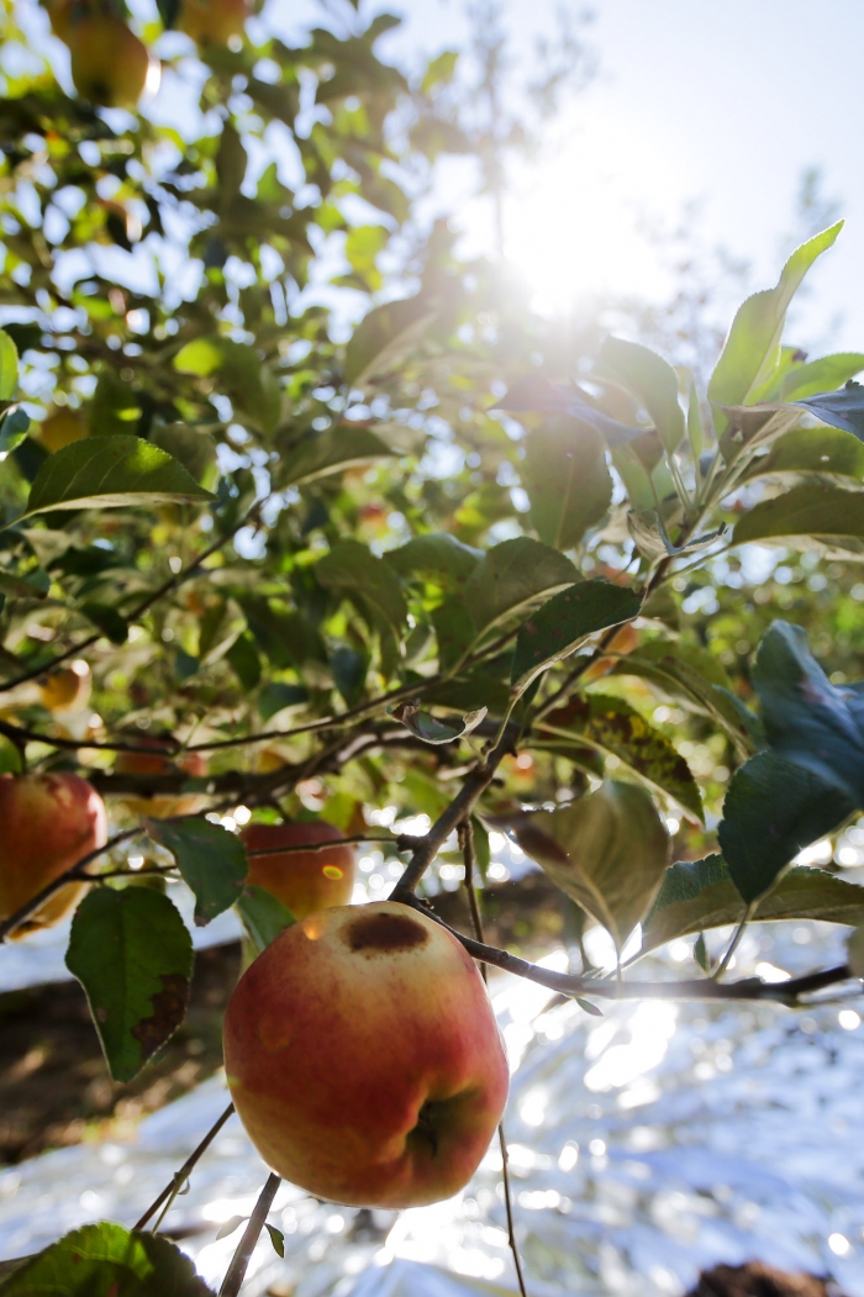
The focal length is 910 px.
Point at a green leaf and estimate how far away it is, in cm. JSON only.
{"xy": [760, 330], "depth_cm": 28.2}
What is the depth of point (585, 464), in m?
0.33
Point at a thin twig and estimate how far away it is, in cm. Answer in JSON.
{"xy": [184, 1170], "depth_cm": 24.2}
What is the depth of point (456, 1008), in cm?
22.7
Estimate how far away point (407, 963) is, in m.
0.23
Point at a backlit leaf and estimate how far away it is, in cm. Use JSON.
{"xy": [131, 971], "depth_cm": 28.7}
